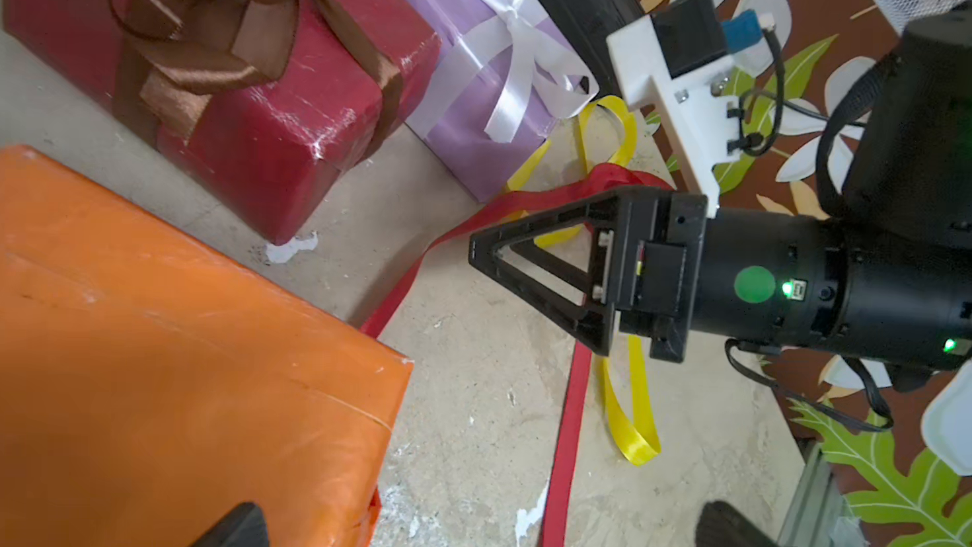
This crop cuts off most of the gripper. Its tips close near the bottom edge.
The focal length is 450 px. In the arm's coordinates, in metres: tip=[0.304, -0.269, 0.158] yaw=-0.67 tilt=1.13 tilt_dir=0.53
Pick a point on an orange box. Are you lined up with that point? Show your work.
Orange box: pixel (97, 384)
Where the gripper would land if lowered vertically: (359, 538)
Offset right in the image: about -0.077 m
Offset up in the image: about 0.032 m
Image right, in the arm's axes = (cos(yaw), sin(yaw)) = (cos(-0.67), sin(-0.67)) = (0.784, -0.621)
Image up, in the arm's axes = (-sin(yaw), cos(yaw)) = (0.621, 0.784)
Move = offset right * image right + offset up * image up = -0.077 * (0.784, -0.621) + 0.032 * (0.621, 0.784) = (-0.040, 0.073) m
Target = tip + move = (0.304, -0.269) + (-0.040, 0.073) = (0.264, -0.196) m
Distance to move = sqrt((-0.040)^2 + 0.073^2) = 0.083 m
Lined up (within 0.02 m)? 0.083 >= 0.02, so no
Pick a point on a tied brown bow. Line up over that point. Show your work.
Tied brown bow: pixel (207, 23)
Where the gripper would land if lowered vertically: (359, 538)
Offset right in the image: about -0.089 m
Offset up in the image: about 0.161 m
Image right, in the arm's axes = (cos(yaw), sin(yaw)) = (cos(-0.67), sin(-0.67)) = (0.784, -0.621)
Image up, in the arm's axes = (-sin(yaw), cos(yaw)) = (0.621, 0.784)
Move = offset right * image right + offset up * image up = -0.089 * (0.784, -0.621) + 0.161 * (0.621, 0.784) = (0.030, 0.181) m
Target = tip + move = (0.304, -0.269) + (0.030, 0.181) = (0.334, -0.088) m
Distance to move = sqrt(0.030^2 + 0.181^2) = 0.183 m
Lined up to begin with (within 0.02 m)? 0.183 >= 0.02, so no
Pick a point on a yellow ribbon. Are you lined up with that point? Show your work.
Yellow ribbon: pixel (634, 434)
Where the gripper would land if lowered vertically: (359, 538)
Offset right in the image: about 0.232 m
Offset up in the image: about 0.069 m
Image right, in the arm's axes = (cos(yaw), sin(yaw)) = (cos(-0.67), sin(-0.67)) = (0.784, -0.621)
Image up, in the arm's axes = (-sin(yaw), cos(yaw)) = (0.621, 0.784)
Move = offset right * image right + offset up * image up = 0.232 * (0.784, -0.621) + 0.069 * (0.621, 0.784) = (0.225, -0.090) m
Target = tip + move = (0.304, -0.269) + (0.225, -0.090) = (0.529, -0.359) m
Distance to move = sqrt(0.225^2 + (-0.090)^2) = 0.242 m
Lined up (within 0.02 m)? 0.242 >= 0.02, so no
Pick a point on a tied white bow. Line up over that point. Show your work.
Tied white bow: pixel (546, 67)
Where the gripper would land if lowered vertically: (359, 538)
Offset right in the image: about 0.086 m
Offset up in the image: about 0.266 m
Image right, in the arm's axes = (cos(yaw), sin(yaw)) = (cos(-0.67), sin(-0.67)) = (0.784, -0.621)
Image up, in the arm's axes = (-sin(yaw), cos(yaw)) = (0.621, 0.784)
Move = offset right * image right + offset up * image up = 0.086 * (0.784, -0.621) + 0.266 * (0.621, 0.784) = (0.233, 0.155) m
Target = tip + move = (0.304, -0.269) + (0.233, 0.155) = (0.537, -0.114) m
Distance to move = sqrt(0.233^2 + 0.155^2) = 0.280 m
Lined up to begin with (within 0.02 m)? 0.280 >= 0.02, so no
